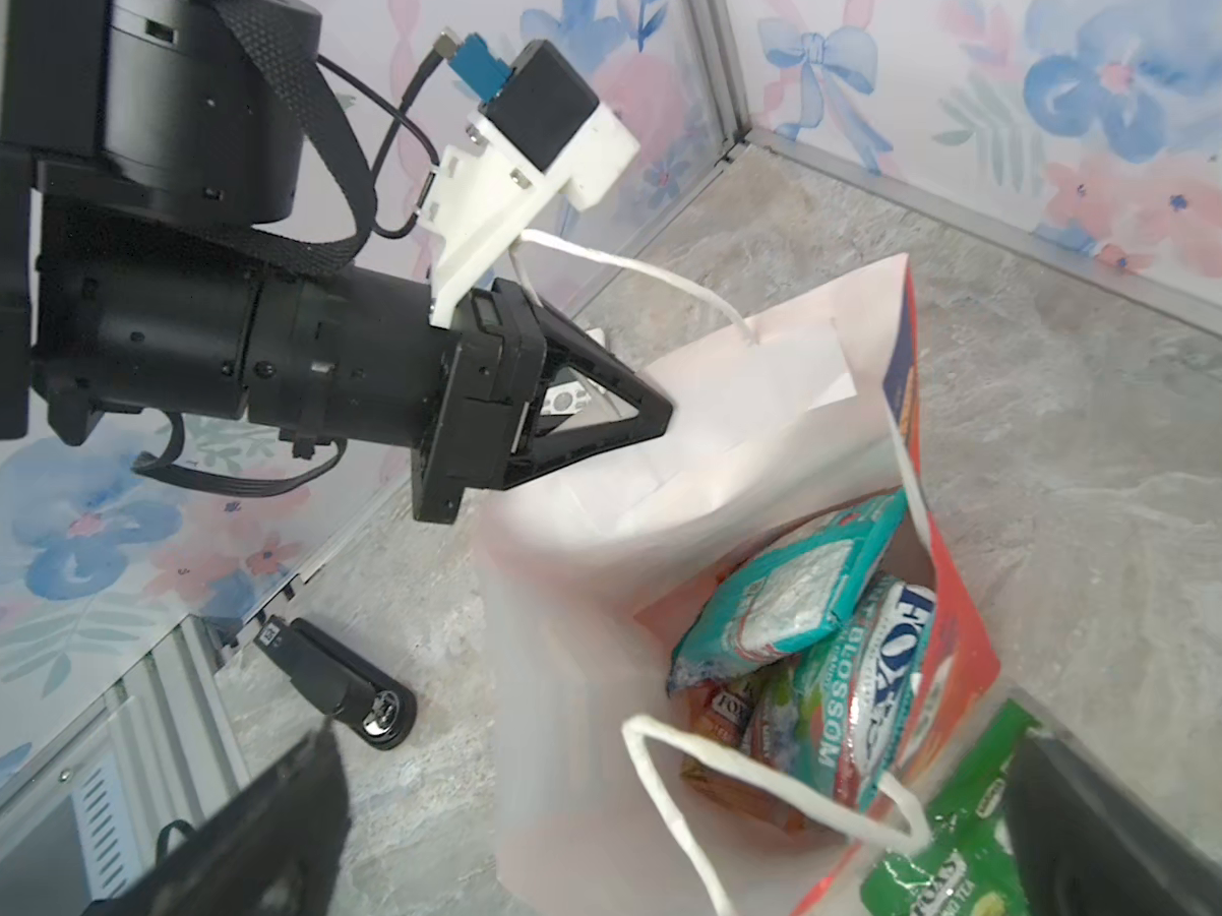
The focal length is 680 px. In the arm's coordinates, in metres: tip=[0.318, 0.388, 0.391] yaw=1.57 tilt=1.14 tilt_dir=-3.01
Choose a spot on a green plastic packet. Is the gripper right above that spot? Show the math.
Green plastic packet: at (944, 896)
Going straight down, the gripper lands at: (849, 900)
Error right in the image ~ 0.051 m
Error up in the image ~ 0.000 m
Image right, in the arm's axes = (cos(yaw), sin(yaw)) = (cos(1.57), sin(1.57)) = (0.001, 1.000)
Image up, in the arm's axes = (-sin(yaw), cos(yaw)) = (-1.000, 0.001)
Move = error right * image right + error up * image up = 0.051 * (0.001, 1.000) + 0.000 * (-1.000, 0.001) = (0.000, 0.051) m
Goal = tip + move = (0.318, 0.388) + (0.000, 0.051) = (0.318, 0.439) m
Distance to move = sqrt(0.000**2 + 0.051**2) = 0.051 m
Lined up (within 0.02 m)? 0.051 >= 0.02, so no
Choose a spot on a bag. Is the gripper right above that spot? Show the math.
Bag: at (605, 548)
Going straight down, the gripper lands at: (849, 900)
Error right in the image ~ -0.081 m
Error up in the image ~ 0.121 m
Image right, in the arm's axes = (cos(yaw), sin(yaw)) = (cos(1.57), sin(1.57)) = (0.001, 1.000)
Image up, in the arm's axes = (-sin(yaw), cos(yaw)) = (-1.000, 0.001)
Move = error right * image right + error up * image up = -0.081 * (0.001, 1.000) + 0.121 * (-1.000, 0.001) = (-0.121, -0.081) m
Goal = tip + move = (0.318, 0.388) + (-0.121, -0.081) = (0.197, 0.307) m
Distance to move = sqrt((-0.121)**2 + (-0.081)**2) = 0.146 m
Lined up (within 0.02 m)? 0.146 >= 0.02, so no
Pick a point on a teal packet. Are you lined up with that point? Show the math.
Teal packet: at (781, 603)
Going straight down, the gripper lands at: (849, 900)
Error right in the image ~ -0.008 m
Error up in the image ~ 0.111 m
Image right, in the arm's axes = (cos(yaw), sin(yaw)) = (cos(1.57), sin(1.57)) = (0.001, 1.000)
Image up, in the arm's axes = (-sin(yaw), cos(yaw)) = (-1.000, 0.001)
Move = error right * image right + error up * image up = -0.008 * (0.001, 1.000) + 0.111 * (-1.000, 0.001) = (-0.111, -0.008) m
Goal = tip + move = (0.318, 0.388) + (-0.111, -0.008) = (0.207, 0.380) m
Distance to move = sqrt((-0.111)**2 + (-0.008)**2) = 0.111 m
Lined up (within 0.02 m)? 0.111 >= 0.02, so no
